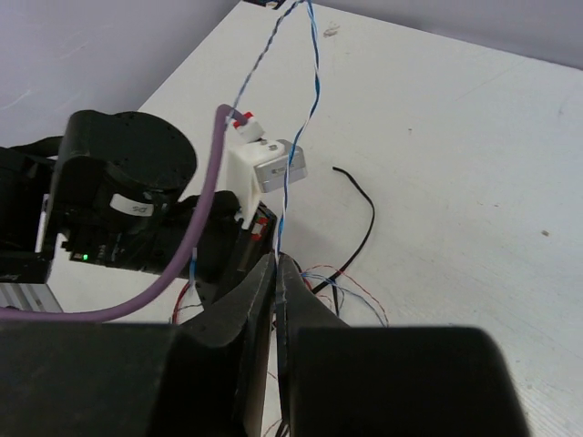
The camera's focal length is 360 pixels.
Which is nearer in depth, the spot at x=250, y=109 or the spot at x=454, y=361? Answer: The spot at x=454, y=361 is closer to the camera.
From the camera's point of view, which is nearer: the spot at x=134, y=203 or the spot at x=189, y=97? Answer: The spot at x=134, y=203, by the look of it.
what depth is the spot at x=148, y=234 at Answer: It's roughly 9.6in from the lens.
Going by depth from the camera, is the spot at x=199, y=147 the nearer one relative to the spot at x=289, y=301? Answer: no
